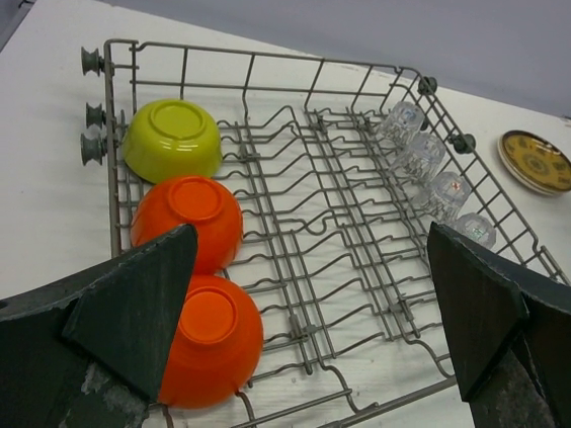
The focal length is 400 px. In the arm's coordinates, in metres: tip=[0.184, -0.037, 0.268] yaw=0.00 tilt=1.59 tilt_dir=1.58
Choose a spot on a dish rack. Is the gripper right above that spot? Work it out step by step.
Dish rack: pixel (331, 266)
Where the gripper would land: (217, 415)
Error right in the picture ≈ 0.099 m
Error up in the picture ≈ 0.158 m
Picture right, in the arm's axes = (cos(yaw), sin(yaw)) = (cos(0.00), sin(0.00)) = (1.000, 0.000)
Picture up, in the arm's axes = (-sin(yaw), cos(yaw)) = (0.000, 1.000)
Move = error right × picture right + error up × picture up = 0.099 × (1.000, 0.000) + 0.158 × (0.000, 1.000) = (0.099, 0.158) m
Target = tip + move = (0.184, -0.037) + (0.099, 0.158) = (0.283, 0.121) m
Distance to move = √(0.099² + 0.158²) = 0.186 m
Lined up (within 0.02 m)? 0.186 ≥ 0.02, so no
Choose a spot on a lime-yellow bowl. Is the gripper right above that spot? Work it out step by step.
Lime-yellow bowl: pixel (172, 140)
Where the gripper would land: (217, 415)
Error right in the picture ≈ -0.098 m
Error up in the picture ≈ 0.234 m
Picture right, in the arm's axes = (cos(yaw), sin(yaw)) = (cos(0.00), sin(0.00)) = (1.000, 0.000)
Picture up, in the arm's axes = (-sin(yaw), cos(yaw)) = (0.000, 1.000)
Move = error right × picture right + error up × picture up = -0.098 × (1.000, 0.000) + 0.234 × (0.000, 1.000) = (-0.098, 0.234) m
Target = tip + move = (0.184, -0.037) + (-0.098, 0.234) = (0.086, 0.197) m
Distance to move = √((-0.098)² + 0.234²) = 0.254 m
Lined up (within 0.02 m)? 0.254 ≥ 0.02, so no
